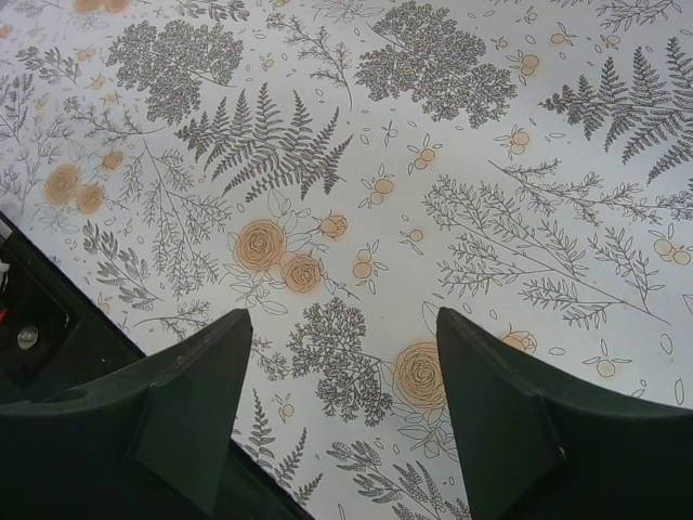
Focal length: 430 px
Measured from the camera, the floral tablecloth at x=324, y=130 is 0.321 meters away.
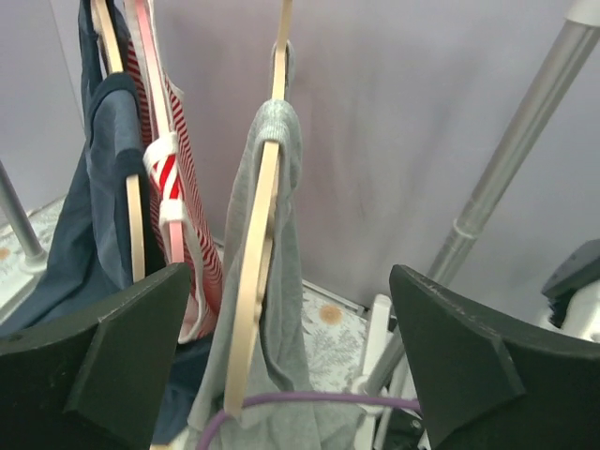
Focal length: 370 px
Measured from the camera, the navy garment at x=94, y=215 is 0.455 meters away.
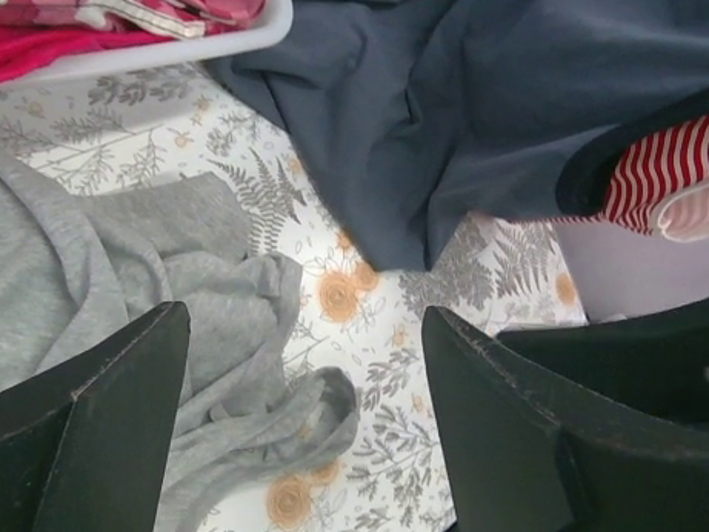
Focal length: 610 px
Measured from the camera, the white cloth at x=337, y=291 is 0.536 meters away.
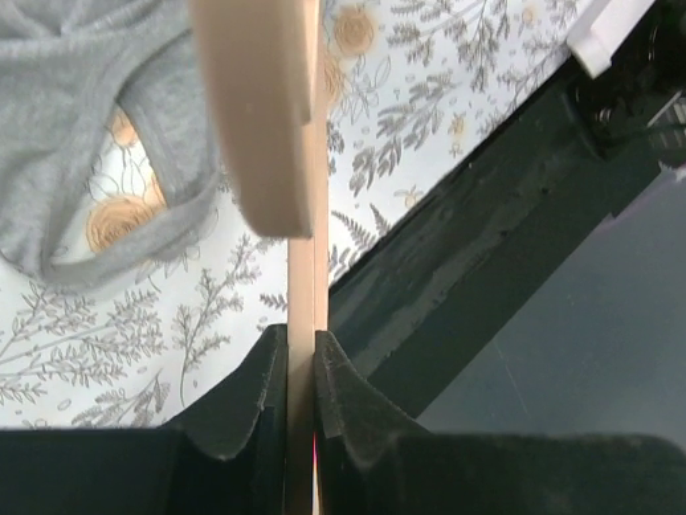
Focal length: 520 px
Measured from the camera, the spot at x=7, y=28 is 0.254 meters away.
